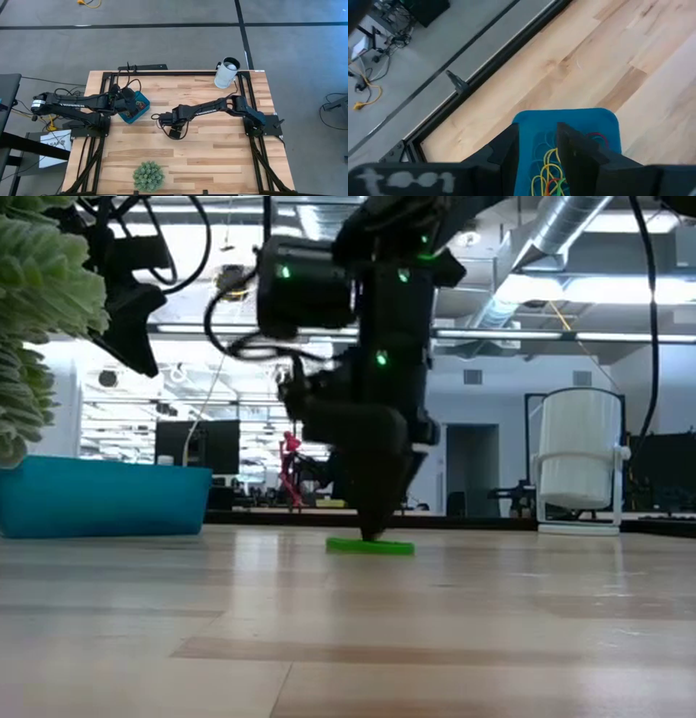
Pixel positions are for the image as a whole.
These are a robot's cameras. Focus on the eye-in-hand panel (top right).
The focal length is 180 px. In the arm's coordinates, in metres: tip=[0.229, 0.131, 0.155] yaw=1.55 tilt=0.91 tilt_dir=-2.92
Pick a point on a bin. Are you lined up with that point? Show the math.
Bin: pixel (603, 122)
Spot straight below the gripper: (565, 169)
Offset right in the picture ≈ 0.058 m
Offset up in the picture ≈ 0.048 m
Picture right, in the arm's axes = (cos(yaw), sin(yaw)) = (cos(1.55), sin(1.55)) = (0.021, 1.000)
Picture up, in the arm's axes = (-sin(yaw), cos(yaw)) = (-1.000, 0.021)
Move = offset right * picture right + offset up * picture up = 0.058 * (0.021, 1.000) + 0.048 * (-1.000, 0.021) = (-0.047, 0.059) m
Target = tip + move = (0.229, 0.131) + (-0.047, 0.059) = (0.182, 0.190) m
Distance to move = sqrt((-0.047)^2 + 0.059^2) = 0.075 m
Lined up (within 0.02 m)? 0.075 >= 0.02, so no
